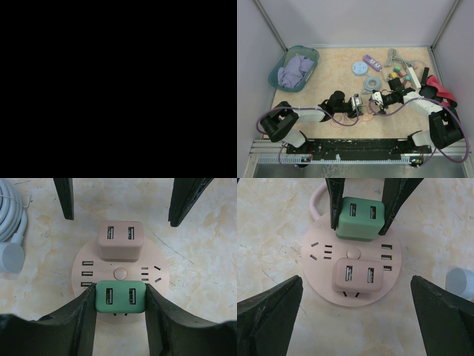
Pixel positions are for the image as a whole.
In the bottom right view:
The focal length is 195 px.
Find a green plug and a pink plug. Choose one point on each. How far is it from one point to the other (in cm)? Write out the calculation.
Green plug: at (358, 219), depth ≈ 16.7 cm
Pink plug: at (357, 275), depth ≈ 16.5 cm
Gap across the image ≈ 4.8 cm
Depth gap = 16.7 − 16.5 = 0.2 cm
Distance = √(gap across the image² + depth gap²) = √(4.8² + 0.2²) = 4.8 cm
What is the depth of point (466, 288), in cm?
22.0
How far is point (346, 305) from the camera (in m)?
0.216
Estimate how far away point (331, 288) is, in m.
0.210
